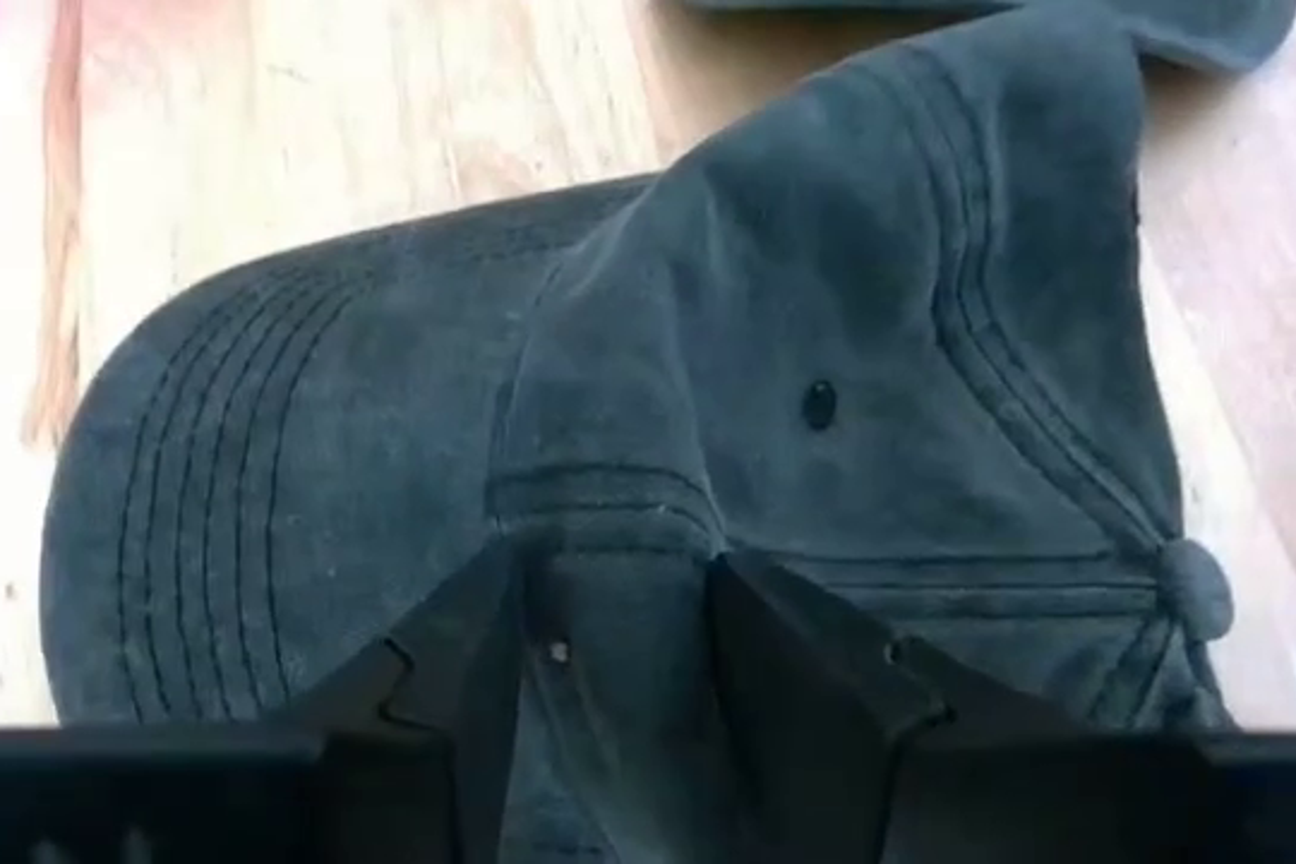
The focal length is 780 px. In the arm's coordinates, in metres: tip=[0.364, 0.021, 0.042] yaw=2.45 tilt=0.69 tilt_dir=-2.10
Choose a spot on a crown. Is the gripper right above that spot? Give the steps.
Crown: at (606, 541)
Going straight down, the gripper lands at: (613, 567)
Offset right in the image: about 0.000 m
Offset up in the image: about 0.001 m
Image right, in the arm's axes = (cos(yaw), sin(yaw)) = (cos(2.45), sin(2.45)) = (-0.770, 0.638)
Image up, in the arm's axes = (-sin(yaw), cos(yaw)) = (-0.638, -0.770)
Move = offset right * image right + offset up * image up = 0.000 * (-0.770, 0.638) + 0.001 * (-0.638, -0.770) = (-0.001, -0.001) m
Goal = tip + move = (0.364, 0.021) + (-0.001, -0.001) = (0.363, 0.020) m
Length of the move = sqrt((-0.001)^2 + (-0.001)^2) = 0.001 m
Lined up (within 0.02 m)? 0.001 < 0.02, so yes
